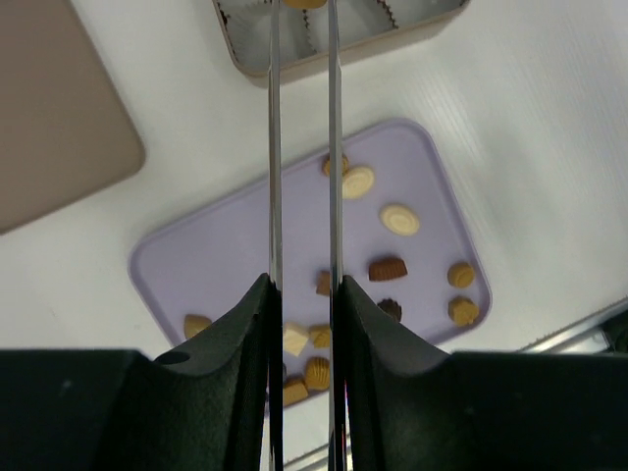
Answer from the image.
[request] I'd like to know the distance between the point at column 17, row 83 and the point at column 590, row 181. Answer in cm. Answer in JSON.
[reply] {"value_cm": 52.8}
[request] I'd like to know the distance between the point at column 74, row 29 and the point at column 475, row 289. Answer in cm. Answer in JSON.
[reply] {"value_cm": 43.4}
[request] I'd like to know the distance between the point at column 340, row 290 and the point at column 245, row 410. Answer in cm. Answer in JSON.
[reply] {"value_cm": 6.1}
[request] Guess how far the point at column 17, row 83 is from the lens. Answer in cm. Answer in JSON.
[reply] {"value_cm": 33.5}
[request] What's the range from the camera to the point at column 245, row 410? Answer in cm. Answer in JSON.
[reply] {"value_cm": 7.4}
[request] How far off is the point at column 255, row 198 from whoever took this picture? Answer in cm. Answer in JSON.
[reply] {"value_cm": 35.8}
